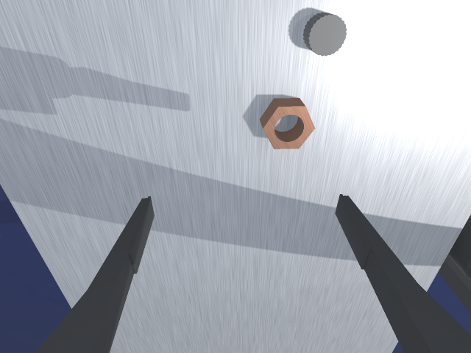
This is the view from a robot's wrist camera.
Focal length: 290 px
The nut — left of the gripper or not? no
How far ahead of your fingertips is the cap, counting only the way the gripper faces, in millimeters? 102 mm
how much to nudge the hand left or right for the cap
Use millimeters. 61 mm to the right
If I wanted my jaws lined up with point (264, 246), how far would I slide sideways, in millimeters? 32 mm to the right
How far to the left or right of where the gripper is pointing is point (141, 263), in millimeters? 116 mm to the left
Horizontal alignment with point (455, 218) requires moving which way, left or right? right
